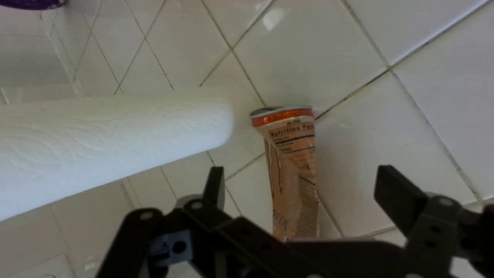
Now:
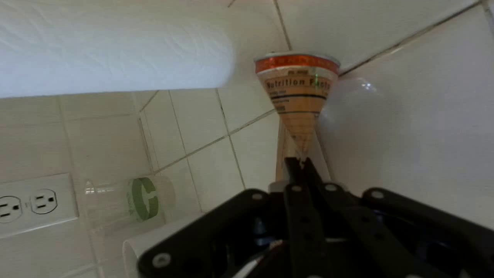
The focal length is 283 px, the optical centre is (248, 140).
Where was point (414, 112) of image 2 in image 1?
[367, 141]
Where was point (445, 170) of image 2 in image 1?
hidden
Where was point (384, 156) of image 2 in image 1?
[355, 174]
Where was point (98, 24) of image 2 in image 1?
[139, 125]
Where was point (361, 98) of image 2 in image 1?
[329, 137]
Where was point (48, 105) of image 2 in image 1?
hidden
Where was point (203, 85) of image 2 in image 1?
[207, 149]
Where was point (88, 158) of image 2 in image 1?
[81, 234]
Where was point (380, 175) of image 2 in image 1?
[355, 189]
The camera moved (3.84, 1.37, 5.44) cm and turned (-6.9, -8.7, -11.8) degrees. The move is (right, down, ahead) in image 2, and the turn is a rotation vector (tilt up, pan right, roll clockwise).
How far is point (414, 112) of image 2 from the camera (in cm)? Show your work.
In image 1: (367, 141)
Lens distortion: small
With the camera's turn undone = (367, 141) rotated by (6.9, 8.7, 11.8) degrees = (422, 137)
Shift in y = 137 - 112 = 25 px
Pixels from centre = 137 - 140 = -3 px
Depth = (focal length * move down - pixels from centre * move ahead) / shift = (283 * 1.37 - (-3) * 5.44) / 25 = (387.71 - (-16.32)) / 25 = 404.03 / 25 = 16.2 cm
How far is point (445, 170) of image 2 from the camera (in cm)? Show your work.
In image 1: hidden, so can't triangulate
Estimated depth ≈ 15.5 cm
